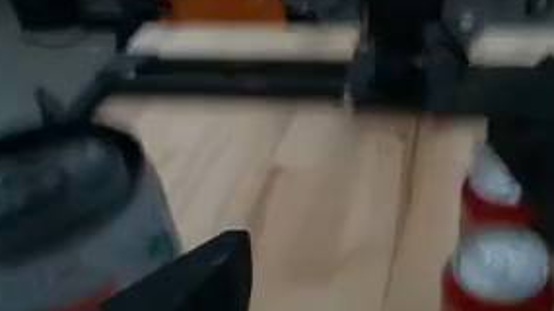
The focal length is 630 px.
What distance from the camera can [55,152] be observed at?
0.17 meters

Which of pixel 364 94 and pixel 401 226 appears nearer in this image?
pixel 401 226

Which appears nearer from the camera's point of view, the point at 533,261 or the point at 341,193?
the point at 533,261

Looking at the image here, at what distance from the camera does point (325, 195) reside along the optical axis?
597 millimetres

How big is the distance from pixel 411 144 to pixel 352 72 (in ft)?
0.41

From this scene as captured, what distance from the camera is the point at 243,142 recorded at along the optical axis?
685 millimetres

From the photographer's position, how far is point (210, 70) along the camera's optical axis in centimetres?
79.7

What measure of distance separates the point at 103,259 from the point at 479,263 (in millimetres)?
250

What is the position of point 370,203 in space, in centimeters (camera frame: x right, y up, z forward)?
(8.7, -4.4, 57.7)

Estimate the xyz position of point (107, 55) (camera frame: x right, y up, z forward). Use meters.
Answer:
(-0.701, 0.424, 2.782)

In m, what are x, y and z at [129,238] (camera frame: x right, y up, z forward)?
(-0.034, -0.019, 0.152)

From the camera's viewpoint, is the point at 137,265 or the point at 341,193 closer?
the point at 137,265

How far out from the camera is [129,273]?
154mm

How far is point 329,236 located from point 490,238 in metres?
0.22

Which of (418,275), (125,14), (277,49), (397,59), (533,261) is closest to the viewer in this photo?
(533,261)

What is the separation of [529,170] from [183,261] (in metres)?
0.20

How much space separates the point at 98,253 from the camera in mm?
147

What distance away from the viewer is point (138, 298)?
0.08 m

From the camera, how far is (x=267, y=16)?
7.449 ft

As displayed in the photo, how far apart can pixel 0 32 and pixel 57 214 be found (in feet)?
10.67

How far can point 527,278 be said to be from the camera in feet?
1.08

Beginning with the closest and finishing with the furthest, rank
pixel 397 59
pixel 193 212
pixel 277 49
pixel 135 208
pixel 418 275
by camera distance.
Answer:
pixel 135 208, pixel 418 275, pixel 193 212, pixel 397 59, pixel 277 49

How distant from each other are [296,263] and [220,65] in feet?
1.15
